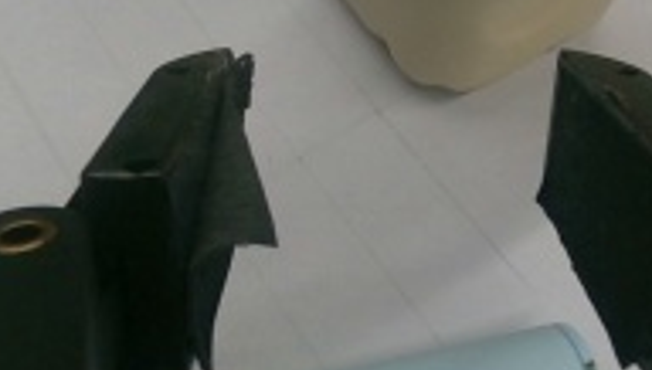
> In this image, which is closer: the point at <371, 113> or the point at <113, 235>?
point at <113, 235>
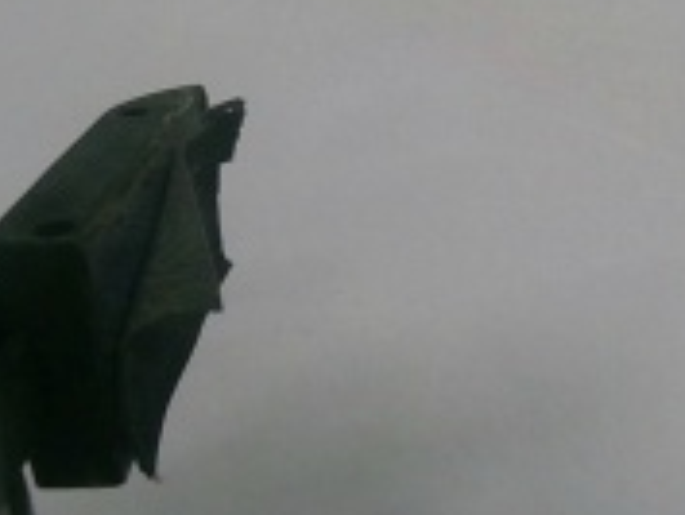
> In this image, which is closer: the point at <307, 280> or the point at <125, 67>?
point at <307, 280>
